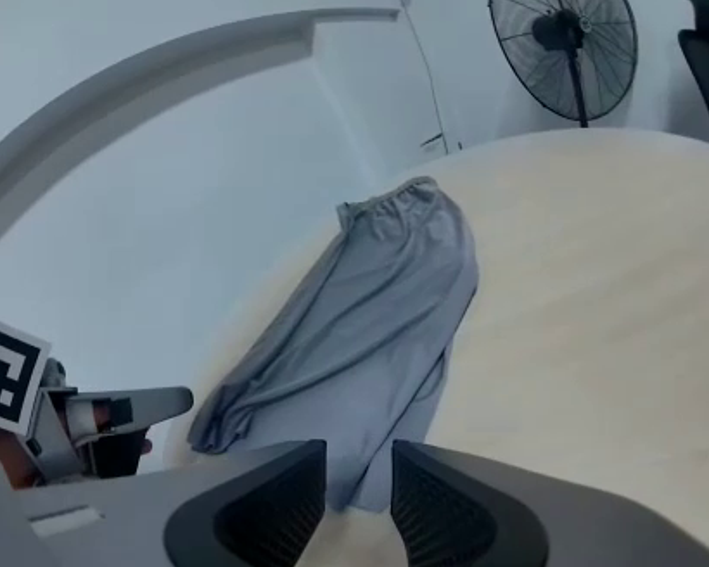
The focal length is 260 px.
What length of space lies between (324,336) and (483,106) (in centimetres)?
166.9

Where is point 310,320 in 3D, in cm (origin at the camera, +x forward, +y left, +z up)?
(30.3, 5.2, -4.3)

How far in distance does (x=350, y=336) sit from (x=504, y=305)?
143mm

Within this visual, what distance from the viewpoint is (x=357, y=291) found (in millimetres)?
307

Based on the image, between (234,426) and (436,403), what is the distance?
0.614 feet

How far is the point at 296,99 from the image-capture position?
3.264 ft

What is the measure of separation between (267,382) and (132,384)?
0.814 m

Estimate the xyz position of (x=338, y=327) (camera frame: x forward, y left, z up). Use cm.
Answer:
(26.8, 1.7, -4.6)

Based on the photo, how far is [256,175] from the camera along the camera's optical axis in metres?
0.929

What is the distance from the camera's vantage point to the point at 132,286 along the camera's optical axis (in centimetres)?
67.6

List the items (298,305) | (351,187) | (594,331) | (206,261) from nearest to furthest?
(594,331) < (298,305) < (206,261) < (351,187)

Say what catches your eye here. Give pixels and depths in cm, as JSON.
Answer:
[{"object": "pants", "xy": [358, 315], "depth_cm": 26.8}]

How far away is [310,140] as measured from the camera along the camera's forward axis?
3.480ft

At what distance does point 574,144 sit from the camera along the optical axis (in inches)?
15.41

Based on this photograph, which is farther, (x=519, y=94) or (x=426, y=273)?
(x=519, y=94)

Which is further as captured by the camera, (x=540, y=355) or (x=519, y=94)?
(x=519, y=94)

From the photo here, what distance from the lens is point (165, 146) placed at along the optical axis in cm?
70.7

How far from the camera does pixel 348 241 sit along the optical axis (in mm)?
442
